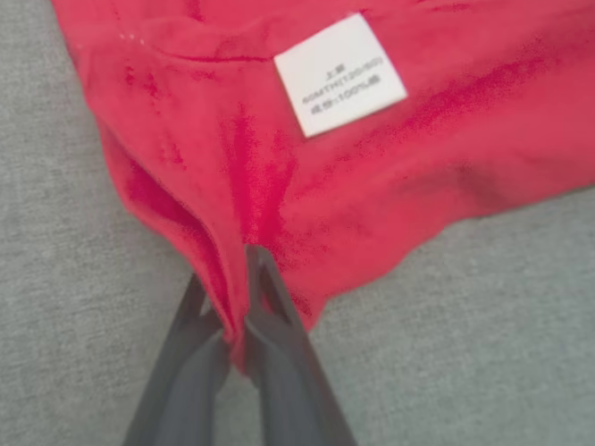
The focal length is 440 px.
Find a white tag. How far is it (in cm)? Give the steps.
Position in the image: (341, 73)
Edges: (290, 98), (385, 53)
Span in the image = sqrt((385 - 290)^2 + (98 - 53)^2) = 105 px
Real span: about 3.0 cm
Depth = focal length * real span / span in the image = 440 * 3.0 / 105 = 12.6 cm
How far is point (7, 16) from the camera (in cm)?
13.1
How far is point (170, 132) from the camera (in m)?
0.111
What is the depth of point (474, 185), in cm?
11.9
